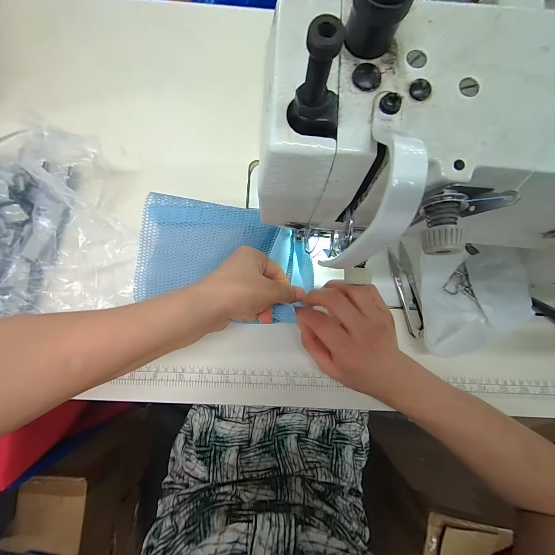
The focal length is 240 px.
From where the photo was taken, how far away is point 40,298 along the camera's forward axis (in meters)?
0.282

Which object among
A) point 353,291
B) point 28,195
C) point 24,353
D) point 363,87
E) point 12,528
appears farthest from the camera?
point 12,528

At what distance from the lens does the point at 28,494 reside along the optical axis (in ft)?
1.493

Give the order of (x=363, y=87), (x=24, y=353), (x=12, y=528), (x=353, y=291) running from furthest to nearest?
1. (x=12, y=528)
2. (x=353, y=291)
3. (x=24, y=353)
4. (x=363, y=87)

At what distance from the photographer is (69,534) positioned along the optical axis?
0.444 metres

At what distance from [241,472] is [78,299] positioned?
0.345m

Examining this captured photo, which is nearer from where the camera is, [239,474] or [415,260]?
[415,260]

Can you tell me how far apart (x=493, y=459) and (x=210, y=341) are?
0.320 m

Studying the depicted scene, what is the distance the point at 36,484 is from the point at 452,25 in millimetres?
795

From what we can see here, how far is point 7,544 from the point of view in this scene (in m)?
0.434

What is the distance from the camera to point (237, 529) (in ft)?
0.770

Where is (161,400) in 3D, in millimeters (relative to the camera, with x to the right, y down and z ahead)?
(-135, 144, 285)

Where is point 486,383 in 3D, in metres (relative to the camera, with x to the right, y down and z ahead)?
(0.252, 0.128, 0.295)

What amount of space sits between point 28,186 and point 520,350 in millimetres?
607

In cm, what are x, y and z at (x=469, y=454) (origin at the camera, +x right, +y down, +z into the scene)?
(20.4, 18.8, 26.0)

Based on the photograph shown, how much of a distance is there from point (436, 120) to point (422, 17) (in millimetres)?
42

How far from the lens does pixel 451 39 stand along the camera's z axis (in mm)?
95

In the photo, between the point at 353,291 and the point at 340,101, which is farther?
the point at 353,291

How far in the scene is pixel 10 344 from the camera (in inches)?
5.18

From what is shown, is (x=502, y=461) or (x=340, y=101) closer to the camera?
(x=340, y=101)

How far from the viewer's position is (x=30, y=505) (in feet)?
1.487

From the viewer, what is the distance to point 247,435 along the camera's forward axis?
399 millimetres

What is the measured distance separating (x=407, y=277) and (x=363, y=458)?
359mm
